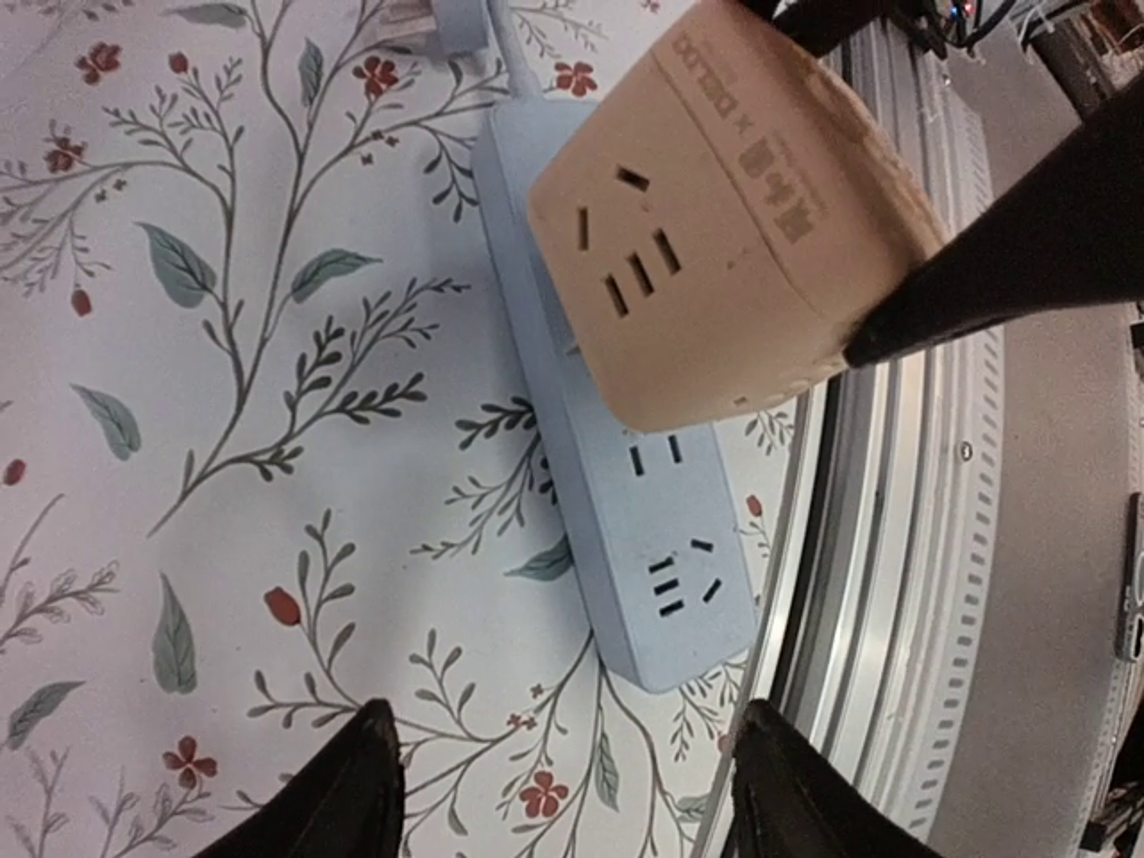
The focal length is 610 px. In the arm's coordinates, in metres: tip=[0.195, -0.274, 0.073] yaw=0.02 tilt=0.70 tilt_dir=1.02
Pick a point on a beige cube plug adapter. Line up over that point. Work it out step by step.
Beige cube plug adapter: pixel (728, 215)
Spot straight below the gripper: (457, 643)
Gap right in the picture ≈ 0.011 m
Gap up in the picture ≈ 0.079 m
Picture right, in the arm's axes = (cos(yaw), sin(yaw)) = (cos(0.02), sin(0.02)) = (1.000, 0.020)
Picture up, in the arm's axes = (-sin(yaw), cos(yaw)) = (-0.020, 1.000)
Move = gap right × picture right + gap up × picture up = 0.011 × (1.000, 0.020) + 0.079 × (-0.020, 1.000) = (0.009, 0.079) m
Target = tip + move = (0.195, -0.274) + (0.009, 0.079) = (0.204, -0.195) m
Distance to move = √(0.009² + 0.079²) = 0.080 m
Lined up before moving (within 0.02 m)? 0.080 ≥ 0.02, so no
